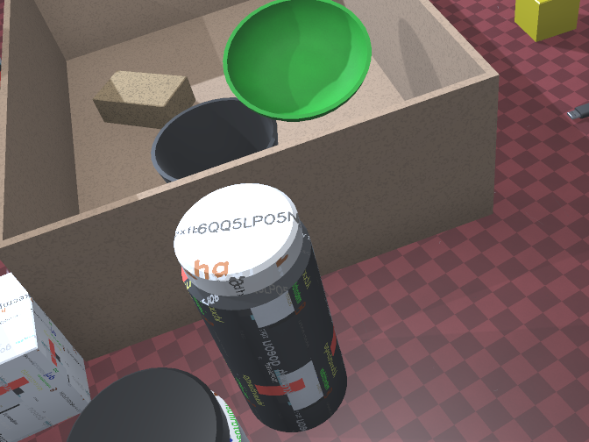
How far does the jar at [264, 303] lie from the point of view of this shot (meters)? Reply in plain English. The jar at [264, 303] appears at a camera distance of 0.285 m.
how much farther is the bowl at [297, 59] compared to the surface at [423, 385]
Answer in meters. Reply in plain English. Subtracting the depth of the surface at [423, 385] from that of the bowl at [297, 59] gives 0.092 m.
I want the one farther from the camera, the box at [143, 98] or the surface at [116, 33]. Reply in plain English. Comparing the box at [143, 98] with the surface at [116, 33], the object at greater depth is the surface at [116, 33].
